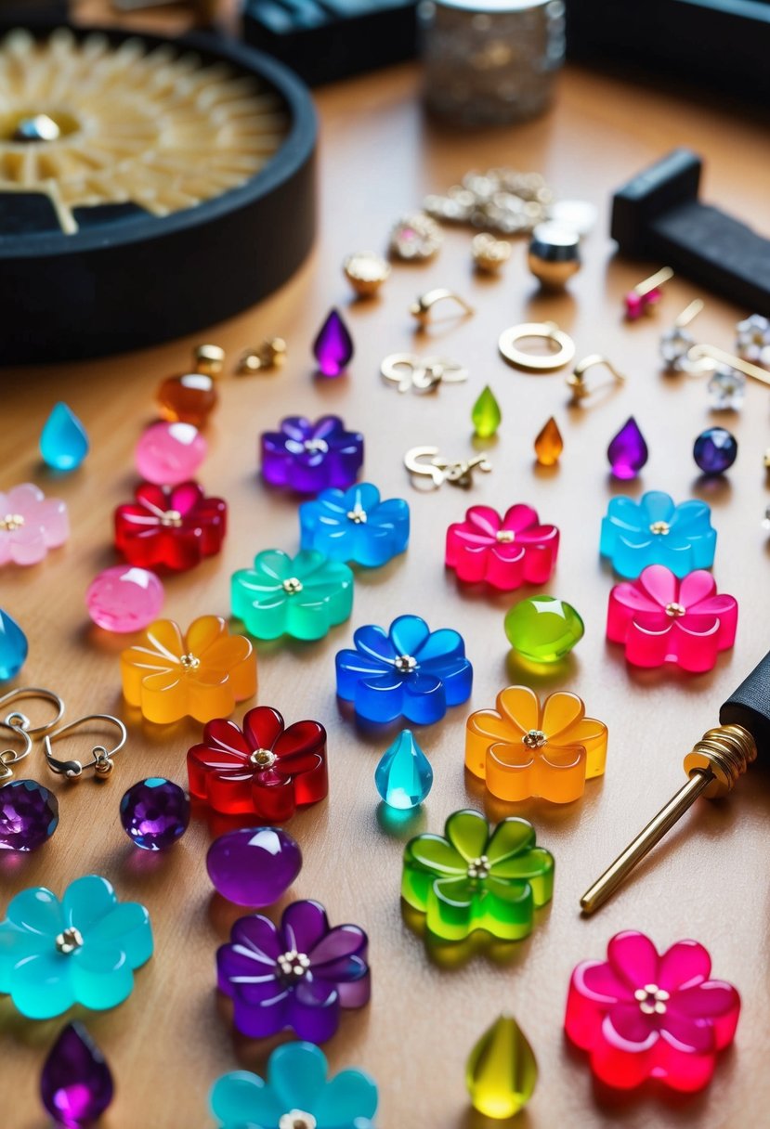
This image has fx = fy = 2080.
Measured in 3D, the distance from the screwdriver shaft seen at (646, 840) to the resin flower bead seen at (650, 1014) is 0.028 m.
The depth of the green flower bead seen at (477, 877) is 0.270 m.
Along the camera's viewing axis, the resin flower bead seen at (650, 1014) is 0.257 m out.
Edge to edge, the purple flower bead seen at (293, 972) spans 0.019 m.
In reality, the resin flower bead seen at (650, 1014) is 0.021 m wide.
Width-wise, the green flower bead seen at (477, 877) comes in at 0.020 m.
